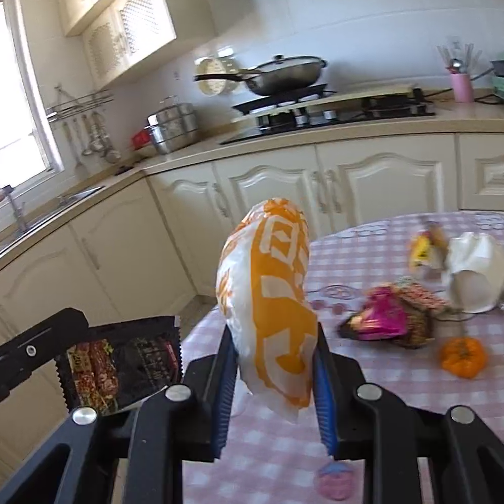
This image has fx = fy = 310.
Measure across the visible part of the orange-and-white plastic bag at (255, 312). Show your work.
Real size ≈ 3.1 cm
Edges: (225, 316), (310, 307)
Apparent size = √((310 - 225)² + (316 - 307)²) = 85 px
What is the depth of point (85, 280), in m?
1.082
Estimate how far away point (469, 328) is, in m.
0.241
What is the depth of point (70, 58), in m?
1.328
